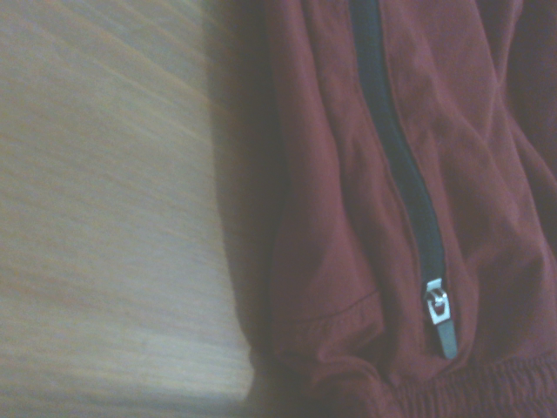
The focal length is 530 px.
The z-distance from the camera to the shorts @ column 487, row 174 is 6.0 inches.
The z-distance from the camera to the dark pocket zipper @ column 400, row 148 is 5.5 inches.
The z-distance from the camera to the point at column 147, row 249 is 4.2 inches.
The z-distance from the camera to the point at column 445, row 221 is 5.7 inches.
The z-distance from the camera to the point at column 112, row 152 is 4.0 inches.
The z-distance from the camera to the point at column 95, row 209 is 3.9 inches.
